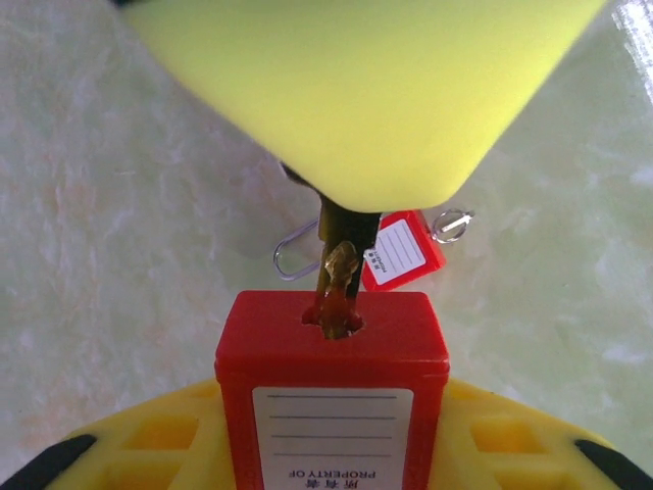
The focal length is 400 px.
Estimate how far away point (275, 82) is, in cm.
3.0
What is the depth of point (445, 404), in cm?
7.4
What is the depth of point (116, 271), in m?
0.337
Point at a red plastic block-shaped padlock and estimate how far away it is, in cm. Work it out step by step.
Pixel: (324, 413)
Edge pixels: (222, 390), (442, 390)
Size in pixels = 442 - 222 = 220 px
Real size ≈ 3.7 cm
Depth = focal length · real size / size in pixels = 400 · 3.7 / 220 = 6.7 cm
